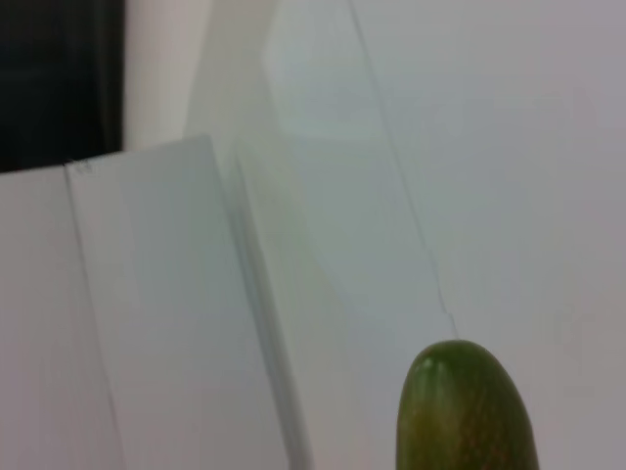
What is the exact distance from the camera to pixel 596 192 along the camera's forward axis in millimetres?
456

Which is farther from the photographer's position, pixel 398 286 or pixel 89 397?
pixel 89 397

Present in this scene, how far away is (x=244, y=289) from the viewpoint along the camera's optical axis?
4.548ft

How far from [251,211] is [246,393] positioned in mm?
420

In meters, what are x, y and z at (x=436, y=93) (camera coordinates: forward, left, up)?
(0.618, -0.122, 0.150)

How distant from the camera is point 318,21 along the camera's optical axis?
0.848 m

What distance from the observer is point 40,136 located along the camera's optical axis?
3610mm

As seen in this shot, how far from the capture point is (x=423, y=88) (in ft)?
2.097

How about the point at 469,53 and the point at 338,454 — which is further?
the point at 338,454

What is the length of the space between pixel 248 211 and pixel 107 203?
0.337 m

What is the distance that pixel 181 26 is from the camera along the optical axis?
1691 mm

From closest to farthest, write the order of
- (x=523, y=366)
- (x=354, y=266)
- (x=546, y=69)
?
1. (x=546, y=69)
2. (x=523, y=366)
3. (x=354, y=266)

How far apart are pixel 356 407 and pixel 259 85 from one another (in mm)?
627

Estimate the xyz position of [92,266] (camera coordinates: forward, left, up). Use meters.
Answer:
(1.384, 0.527, -0.068)

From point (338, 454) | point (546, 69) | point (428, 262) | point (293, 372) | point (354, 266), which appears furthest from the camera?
point (293, 372)

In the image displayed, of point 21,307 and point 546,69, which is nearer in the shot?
point 546,69

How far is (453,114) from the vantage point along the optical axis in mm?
598

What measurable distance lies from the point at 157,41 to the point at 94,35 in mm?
1038

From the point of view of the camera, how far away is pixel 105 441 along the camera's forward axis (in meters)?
1.312

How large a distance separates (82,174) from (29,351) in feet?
1.388

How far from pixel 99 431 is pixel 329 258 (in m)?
0.714

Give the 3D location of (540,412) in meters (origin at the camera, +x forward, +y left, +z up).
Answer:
(0.561, -0.207, -0.164)

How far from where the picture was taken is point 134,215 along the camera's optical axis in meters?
1.415
